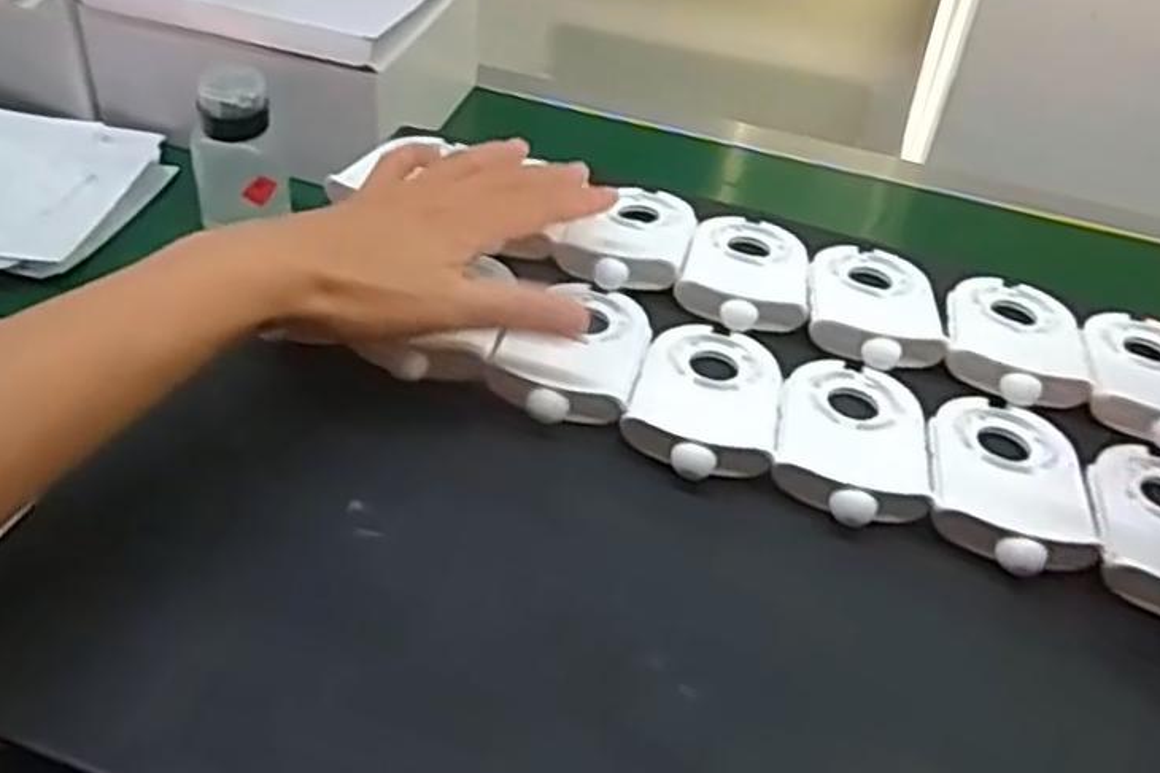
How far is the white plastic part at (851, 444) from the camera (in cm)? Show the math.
Edge pixels: (845, 362), (845, 526)
Real span ≈ 6.5 cm
Span in pixels = 526 - 362 = 164 px
Focal length ≈ 1070 px
Distance from the camera = focal length * real span / span in pixels = 1070 * 6.5 / 164 = 42.4 cm
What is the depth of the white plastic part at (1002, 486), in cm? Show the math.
Edge pixels: (1012, 407), (1012, 575)
Real span ≈ 6.4 cm
Span in pixels = 575 - 407 = 168 px
Distance from the camera = focal length * real span / span in pixels = 1070 * 6.4 / 168 = 40.8 cm
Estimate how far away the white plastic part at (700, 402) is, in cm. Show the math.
Edge pixels: (622, 413), (778, 412)
Real span ≈ 6.3 cm
Span in pixels = sqrt((778 - 622)^2 + (413 - 412)^2) = 156 px
Distance from the camera = focal length * real span / span in pixels = 1070 * 6.3 / 156 = 43.2 cm
